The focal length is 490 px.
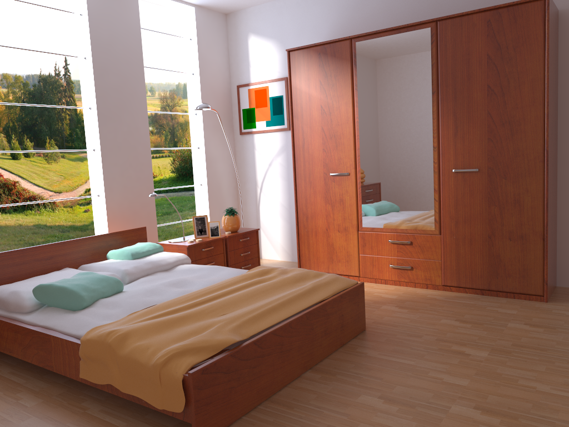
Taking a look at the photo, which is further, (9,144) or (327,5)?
(9,144)

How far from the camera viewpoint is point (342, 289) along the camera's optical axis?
280 centimetres

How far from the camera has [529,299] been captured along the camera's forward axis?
3380 mm

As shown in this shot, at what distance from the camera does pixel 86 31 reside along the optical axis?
12.8 ft

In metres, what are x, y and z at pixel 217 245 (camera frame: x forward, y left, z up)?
(4.13, 0.56, -0.27)

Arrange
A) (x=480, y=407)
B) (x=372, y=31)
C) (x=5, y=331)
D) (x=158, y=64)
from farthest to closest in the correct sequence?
(x=158, y=64)
(x=372, y=31)
(x=5, y=331)
(x=480, y=407)

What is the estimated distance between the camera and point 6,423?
6.89ft

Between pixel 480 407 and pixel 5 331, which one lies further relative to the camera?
pixel 5 331

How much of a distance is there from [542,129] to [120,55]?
3.28 m

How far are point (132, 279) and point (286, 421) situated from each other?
165cm

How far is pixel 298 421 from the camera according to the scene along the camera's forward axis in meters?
2.00

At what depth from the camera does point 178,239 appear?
412cm

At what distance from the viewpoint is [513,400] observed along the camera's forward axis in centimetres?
207

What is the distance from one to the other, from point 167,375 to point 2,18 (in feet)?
16.7

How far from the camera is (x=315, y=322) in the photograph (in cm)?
251

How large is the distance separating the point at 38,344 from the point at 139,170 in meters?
2.13

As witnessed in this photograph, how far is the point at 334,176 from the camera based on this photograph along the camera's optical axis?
13.6 ft

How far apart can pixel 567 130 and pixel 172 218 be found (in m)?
4.85

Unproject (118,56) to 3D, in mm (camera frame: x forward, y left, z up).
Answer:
(4106, 1387, 1308)

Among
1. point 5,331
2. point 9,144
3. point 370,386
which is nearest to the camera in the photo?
point 370,386

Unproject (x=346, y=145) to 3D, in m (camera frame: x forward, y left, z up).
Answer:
(4.04, -0.51, 0.55)

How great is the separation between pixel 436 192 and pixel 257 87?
228cm

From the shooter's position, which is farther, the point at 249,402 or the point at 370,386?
the point at 370,386
